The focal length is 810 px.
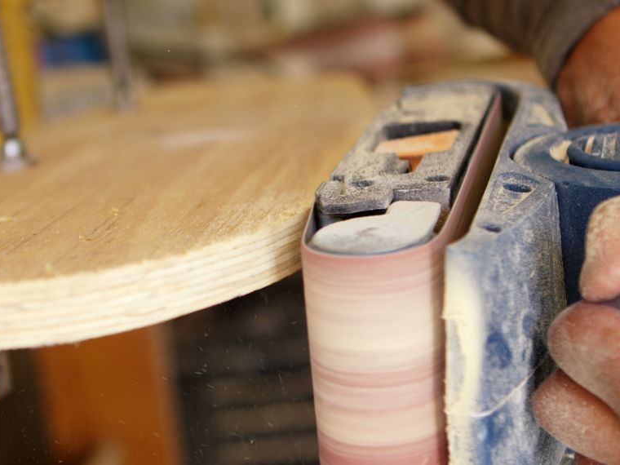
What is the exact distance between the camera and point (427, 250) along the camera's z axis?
38cm

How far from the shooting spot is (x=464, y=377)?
385mm

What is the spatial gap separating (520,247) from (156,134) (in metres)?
0.55

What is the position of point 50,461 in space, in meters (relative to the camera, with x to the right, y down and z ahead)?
(-0.16, 0.14, 0.49)

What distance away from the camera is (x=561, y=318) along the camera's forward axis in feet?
1.30

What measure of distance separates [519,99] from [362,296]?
37cm

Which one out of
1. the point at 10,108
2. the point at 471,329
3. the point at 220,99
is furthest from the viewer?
the point at 220,99

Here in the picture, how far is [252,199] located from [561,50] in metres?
0.34

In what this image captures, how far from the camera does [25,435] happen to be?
1.57 feet

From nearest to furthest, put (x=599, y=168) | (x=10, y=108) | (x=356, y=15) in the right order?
(x=599, y=168)
(x=10, y=108)
(x=356, y=15)

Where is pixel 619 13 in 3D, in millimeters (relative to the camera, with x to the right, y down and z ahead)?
(259, -183, 685)

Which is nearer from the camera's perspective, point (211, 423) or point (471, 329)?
point (471, 329)

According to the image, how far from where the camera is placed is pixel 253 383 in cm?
48

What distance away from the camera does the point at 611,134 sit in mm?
515

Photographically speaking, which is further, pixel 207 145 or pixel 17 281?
pixel 207 145

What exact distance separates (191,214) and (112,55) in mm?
588

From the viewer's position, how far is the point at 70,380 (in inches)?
20.5

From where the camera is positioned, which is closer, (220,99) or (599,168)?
(599,168)

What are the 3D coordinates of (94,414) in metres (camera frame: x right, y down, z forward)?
(-0.14, 0.12, 0.53)

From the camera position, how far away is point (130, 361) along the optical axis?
19.8 inches

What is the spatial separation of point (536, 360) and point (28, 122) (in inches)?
37.4

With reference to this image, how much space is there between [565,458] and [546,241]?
0.14 m

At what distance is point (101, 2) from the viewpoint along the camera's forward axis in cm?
102
